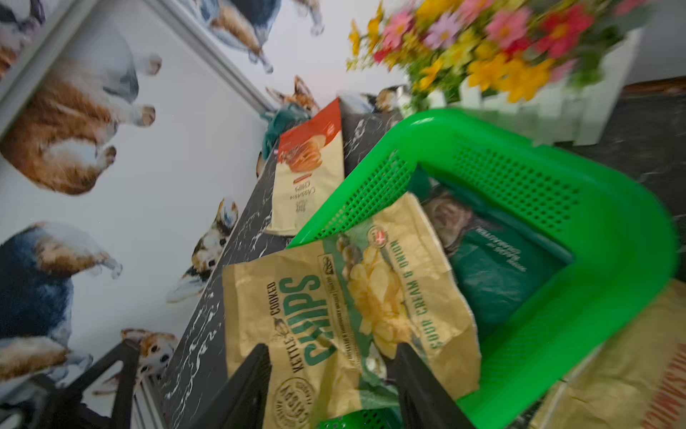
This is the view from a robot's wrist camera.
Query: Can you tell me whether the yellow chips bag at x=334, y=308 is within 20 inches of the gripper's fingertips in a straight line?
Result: yes
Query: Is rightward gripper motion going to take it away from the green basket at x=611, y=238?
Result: no
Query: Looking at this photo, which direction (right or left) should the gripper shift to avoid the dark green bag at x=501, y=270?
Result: left
